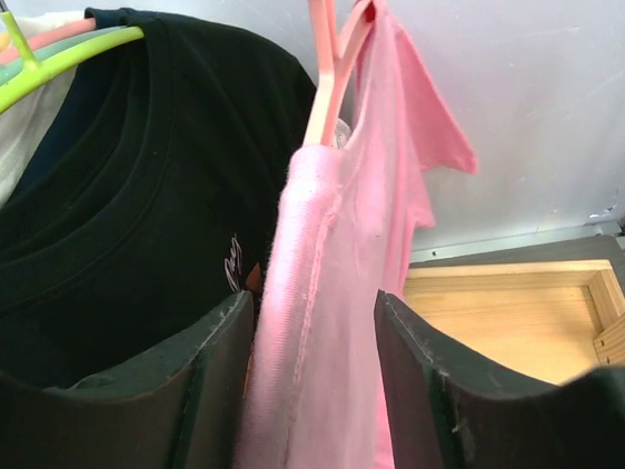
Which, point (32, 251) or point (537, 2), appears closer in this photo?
point (32, 251)

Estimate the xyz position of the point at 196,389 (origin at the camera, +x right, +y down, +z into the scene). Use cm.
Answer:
(-2.3, 3.0, 8.5)

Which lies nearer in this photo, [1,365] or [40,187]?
[1,365]

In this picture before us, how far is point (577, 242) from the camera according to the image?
0.67m

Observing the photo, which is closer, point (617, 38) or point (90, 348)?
point (90, 348)

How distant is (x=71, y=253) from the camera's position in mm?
199

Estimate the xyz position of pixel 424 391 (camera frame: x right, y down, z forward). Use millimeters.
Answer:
(21, 29, 80)

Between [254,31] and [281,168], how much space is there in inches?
5.64

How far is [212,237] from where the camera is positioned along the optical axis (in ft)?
0.93

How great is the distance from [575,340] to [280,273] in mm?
557

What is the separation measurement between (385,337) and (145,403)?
8.1 centimetres

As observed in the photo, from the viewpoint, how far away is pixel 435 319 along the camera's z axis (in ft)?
1.99

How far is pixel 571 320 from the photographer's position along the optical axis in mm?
574

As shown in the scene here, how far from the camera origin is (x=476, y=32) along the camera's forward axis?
1.378 feet

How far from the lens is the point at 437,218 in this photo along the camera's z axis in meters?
0.65

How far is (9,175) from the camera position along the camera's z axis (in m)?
0.22

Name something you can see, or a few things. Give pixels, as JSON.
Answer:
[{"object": "pink t-shirt", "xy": [386, 133]}]

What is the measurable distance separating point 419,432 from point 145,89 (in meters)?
0.22
